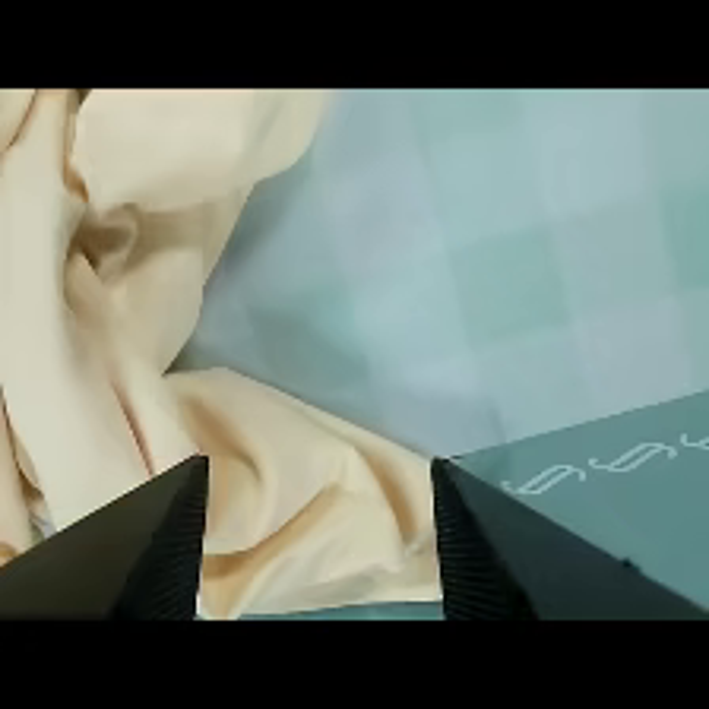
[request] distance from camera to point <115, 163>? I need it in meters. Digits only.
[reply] 0.22
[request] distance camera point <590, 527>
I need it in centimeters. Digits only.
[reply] 30
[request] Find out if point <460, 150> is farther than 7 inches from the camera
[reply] yes
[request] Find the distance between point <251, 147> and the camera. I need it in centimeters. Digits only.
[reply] 23
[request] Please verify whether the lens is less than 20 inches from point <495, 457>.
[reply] yes
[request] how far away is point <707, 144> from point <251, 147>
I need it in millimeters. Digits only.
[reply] 164
